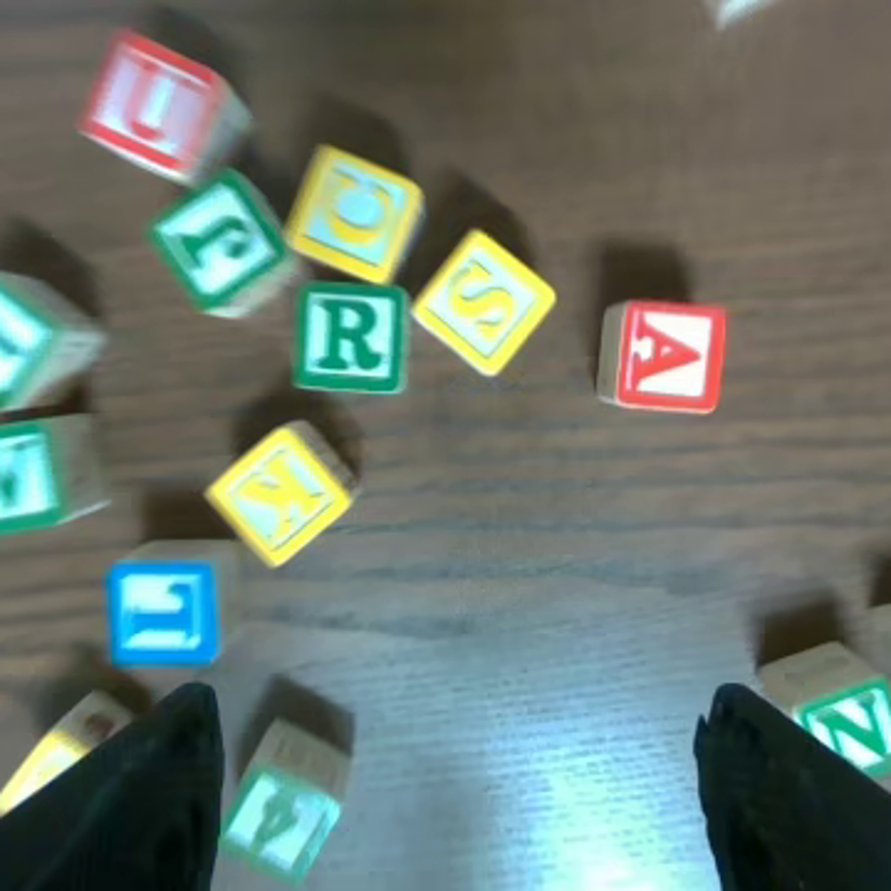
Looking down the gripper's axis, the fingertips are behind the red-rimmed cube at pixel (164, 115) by 16 centimeters.
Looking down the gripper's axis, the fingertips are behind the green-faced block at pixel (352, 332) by 14 centimeters.
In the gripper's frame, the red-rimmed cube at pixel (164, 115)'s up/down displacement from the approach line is 6 centimeters up.
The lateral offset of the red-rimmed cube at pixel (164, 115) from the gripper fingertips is 8 centimeters left.
